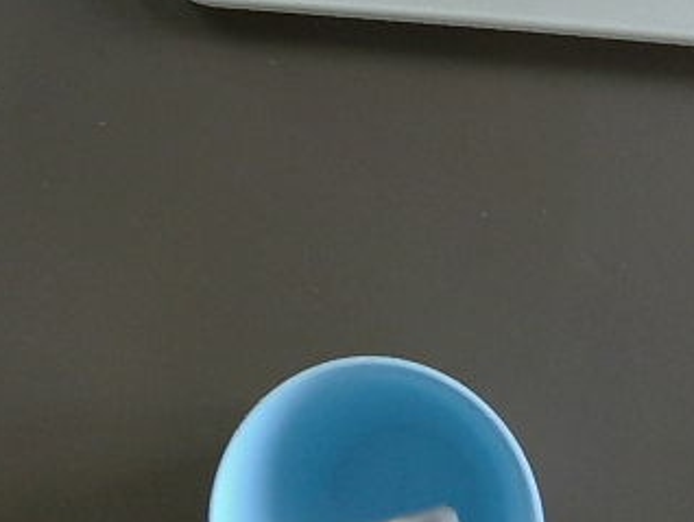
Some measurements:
**Question:** distance from camera to the point at (481,324) (cm)?
**Answer:** Approx. 32.5 cm.

**Question:** Say which is more distant from the camera: the point at (297,178) or the point at (308,378).
**Answer:** The point at (297,178).

**Question:** Work out how far the point at (372,217) is from the point at (481,324). (Unit: cm)
**Answer:** Approx. 5.0 cm.

**Question:** Report the depth value at the point at (73,370). (Unit: cm)
**Answer:** Approx. 34.1 cm.

